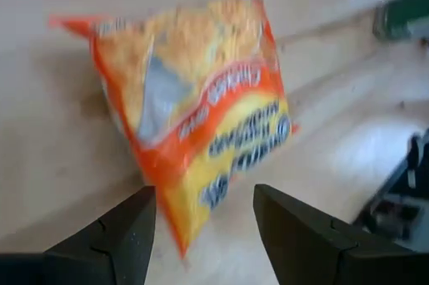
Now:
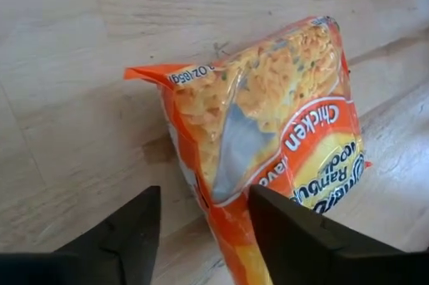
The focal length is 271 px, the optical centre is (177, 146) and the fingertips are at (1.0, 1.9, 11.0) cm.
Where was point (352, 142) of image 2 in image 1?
[275, 103]
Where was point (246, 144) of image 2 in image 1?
[168, 93]
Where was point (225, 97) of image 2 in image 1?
[144, 48]
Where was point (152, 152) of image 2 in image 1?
[89, 108]
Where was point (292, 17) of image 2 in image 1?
out of view
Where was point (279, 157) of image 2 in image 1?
[200, 108]
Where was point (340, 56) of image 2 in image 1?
[262, 25]
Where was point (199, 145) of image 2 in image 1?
[122, 89]
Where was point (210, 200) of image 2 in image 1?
[135, 141]
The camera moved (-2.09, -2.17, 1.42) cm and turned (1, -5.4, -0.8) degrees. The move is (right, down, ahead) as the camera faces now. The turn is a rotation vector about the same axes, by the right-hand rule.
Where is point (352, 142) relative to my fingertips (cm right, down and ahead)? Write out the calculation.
Match in image 1: (275, 103)
Lens distortion: small
With the camera's turn undone = (275, 103) rotated by (-1, 5.4, 0.8) degrees = (305, 108)
Parallax in x = 305 - 352 = -47 px
Pixels from centre = 305 - 177 = 128 px
Depth = (focal length * move right - pixels from centre * move ahead) / parallax = (271 * (-2.09) - 128 * 1.42) / (-47) = (-566.39 - 181.76) / (-47) = -748.15 / (-47) = 15.9 cm
Right of the camera = (x - centre x) * depth / focal length = (352 - 177) * 15.9 / 271 = 10.3 cm
Down from the camera = (y - centre y) * depth / focal length = (142 - 146) * 15.9 / 271 = -0.2 cm
Offset = (right, down, depth) - fingertips = (10.3, -0.2, 15.9) - (1.0, 1.9, 11.0) = (9.3, -2.1, 4.9) cm
Between the fingers? no
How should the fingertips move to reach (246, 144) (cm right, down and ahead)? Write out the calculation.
Match in image 1: (168, 93)
Lens distortion: small
With the camera's turn undone = (168, 93) rotated by (-1, 5.4, 0.8) degrees = (194, 98)
Parallax in x = 194 - 246 = -52 px
Pixels from centre = 194 - 177 = 17 px
Depth = (focal length * move right - pixels from centre * move ahead) / parallax = (271 * (-2.09) - 17 * 1.42) / (-52) = (-566.39 - 24.14) / (-52) = -590.53 / (-52) = 11.4 cm
Right of the camera = (x - centre x) * depth / focal length = (246 - 177) * 11.4 / 271 = 2.9 cm
Down from the camera = (y - centre y) * depth / focal length = (144 - 146) * 11.4 / 271 = -0.1 cm
Offset = (right, down, depth) - fingertips = (2.9, -0.1, 11.4) - (1.0, 1.9, 11.0) = (1.9, -2.0, 0.4) cm
Between the fingers? maybe
